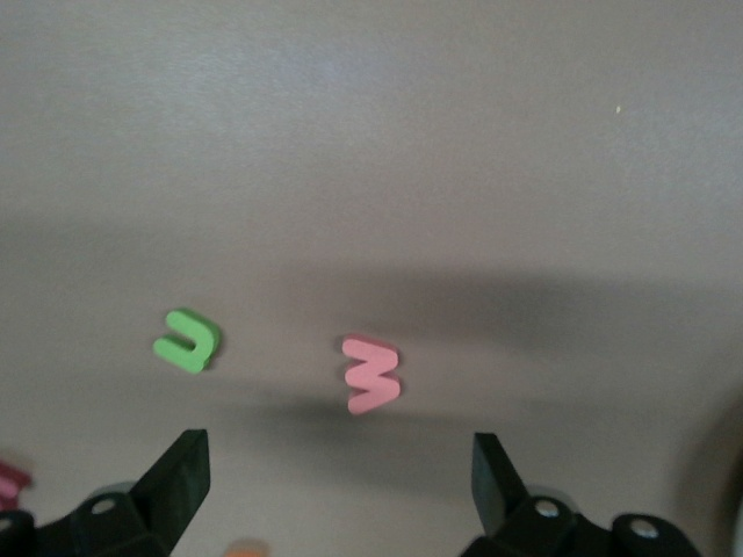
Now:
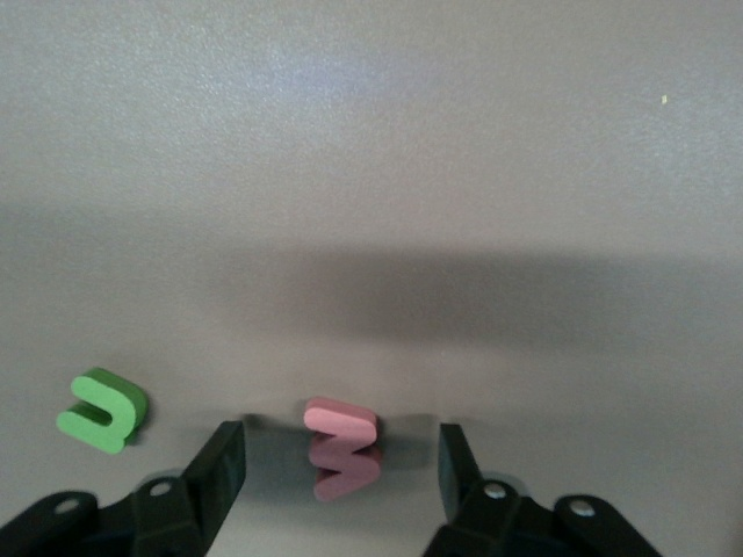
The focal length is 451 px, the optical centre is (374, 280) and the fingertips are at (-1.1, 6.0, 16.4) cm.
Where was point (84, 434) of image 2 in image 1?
[173, 357]
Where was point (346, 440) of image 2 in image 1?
[374, 366]
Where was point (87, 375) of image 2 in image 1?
[179, 310]
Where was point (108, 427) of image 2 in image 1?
[192, 352]
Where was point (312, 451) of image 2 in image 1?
[348, 374]
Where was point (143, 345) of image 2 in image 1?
[220, 290]
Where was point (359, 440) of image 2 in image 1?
[384, 366]
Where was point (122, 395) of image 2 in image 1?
[204, 327]
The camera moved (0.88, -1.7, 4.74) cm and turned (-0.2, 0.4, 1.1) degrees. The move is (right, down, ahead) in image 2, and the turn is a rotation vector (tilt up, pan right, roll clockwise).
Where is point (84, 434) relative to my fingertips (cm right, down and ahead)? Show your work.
Same point in image 1: (173, 357)
Lens distortion: small
Without the rotation = (173, 357) rotated by (0.2, -0.4, -1.1) degrees = (171, 360)
Shift in x = 171 - 84 = 87 px
Pixels from centre = 171 - 374 = -203 px
Depth = (focal length · move right - pixels from centre · move ahead) / shift = (451 · 0.88 - (-203) · 4.74) / 87 = (396.88 - (-962.22)) / 87 = 1359.1 / 87 = 15.6 cm
Right of the camera ≈ -10.2 cm
Down from the camera ≈ 5.4 cm
From the fingertips = (right, down, depth) - fingertips = (-10.2, 5.4, 15.6) - (-1.1, 6.0, 16.4) = (-9.1, -0.6, -0.8) cm
Between the fingers? no
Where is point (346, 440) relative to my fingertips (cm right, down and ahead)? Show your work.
Same point in image 1: (374, 366)
Lens distortion: small
Without the rotation = (374, 366) rotated by (0.2, -0.4, -1.1) degrees = (372, 364)
Shift in y = 364 - 440 = -76 px
Pixels from centre = 364 - 280 = 84 px
Depth = (focal length · move down - pixels from centre · move ahead) / shift = (451 · (-1.7) - 84 · 4.74) / (-76) = (-766.7 - 398.16) / (-76) = -1164.86 / (-76) = 15.3 cm
Right of the camera = (x - centre x) · depth / focal length = (346 - 374) · 15.3 / 451 = -0.9 cm
Down from the camera = (y - centre y) · depth / focal length = (440 - 280) · 15.3 / 451 = 5.4 cm
From the fingertips = (right, down, depth) - fingertips = (-0.9, 5.4, 15.3) - (-1.1, 6.0, 16.4) = (0.2, -0.6, -1.1) cm
Between the fingers? yes
